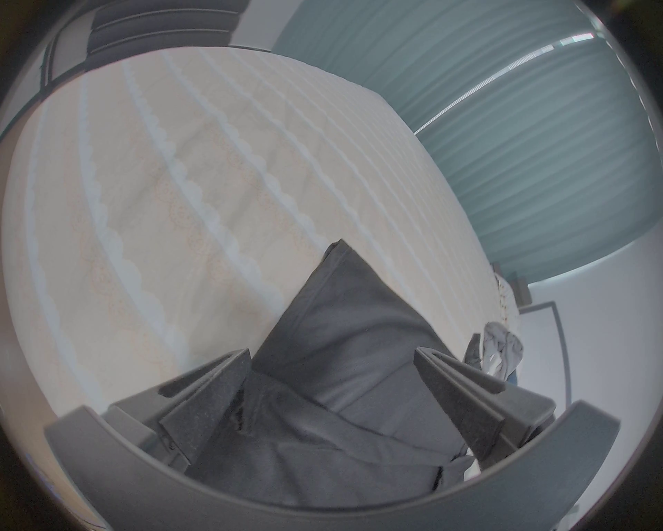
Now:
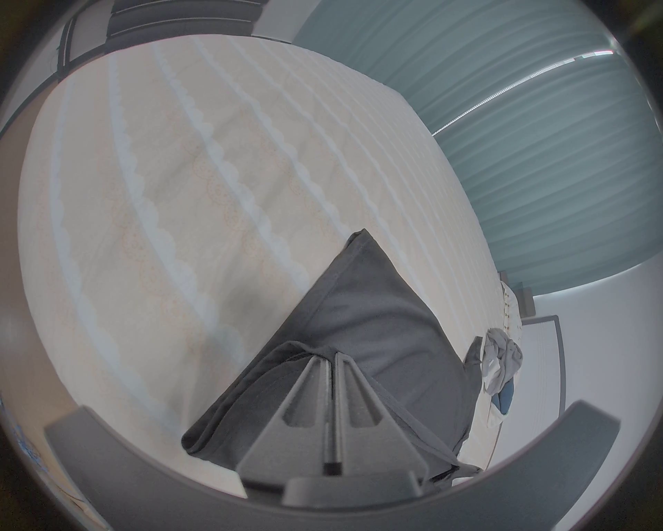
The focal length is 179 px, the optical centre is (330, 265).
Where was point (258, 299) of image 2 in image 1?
[228, 326]
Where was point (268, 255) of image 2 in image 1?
[236, 278]
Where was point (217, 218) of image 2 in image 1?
[181, 243]
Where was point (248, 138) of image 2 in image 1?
[213, 153]
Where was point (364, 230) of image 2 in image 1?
[341, 241]
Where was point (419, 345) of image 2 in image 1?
[411, 354]
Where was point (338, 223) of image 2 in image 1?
[314, 235]
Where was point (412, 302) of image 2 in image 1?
[401, 310]
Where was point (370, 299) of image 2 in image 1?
[353, 313]
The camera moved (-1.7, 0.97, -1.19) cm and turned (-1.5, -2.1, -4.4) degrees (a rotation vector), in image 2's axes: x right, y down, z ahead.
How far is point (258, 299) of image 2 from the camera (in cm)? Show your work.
Match in image 1: (228, 326)
Lens distortion: too large to triangulate
Depth by eye ≈ 13.3 cm
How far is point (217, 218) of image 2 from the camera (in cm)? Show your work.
Match in image 1: (181, 243)
Lens distortion: too large to triangulate
Depth by eye ≈ 12.7 cm
